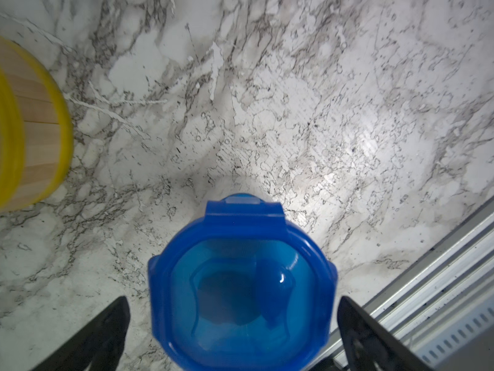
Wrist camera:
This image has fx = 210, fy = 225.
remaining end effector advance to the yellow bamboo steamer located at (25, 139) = 10.4 cm.
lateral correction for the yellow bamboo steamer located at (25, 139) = Left.
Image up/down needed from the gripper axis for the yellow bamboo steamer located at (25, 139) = Up.
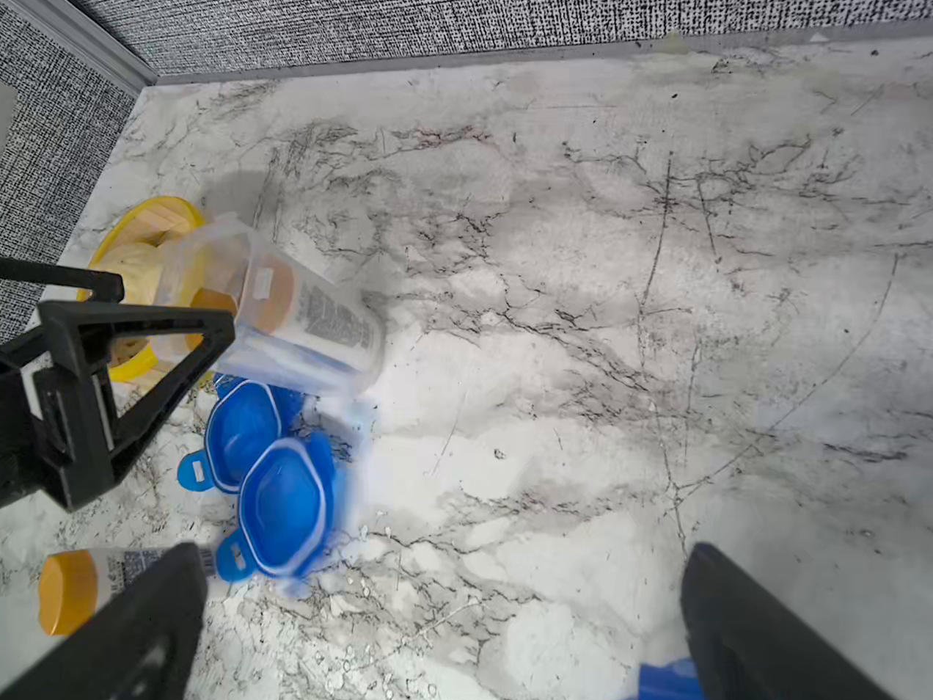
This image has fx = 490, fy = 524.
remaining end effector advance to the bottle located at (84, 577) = 12.2 cm.
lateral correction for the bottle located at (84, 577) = Left.
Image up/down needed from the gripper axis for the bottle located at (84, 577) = Down.
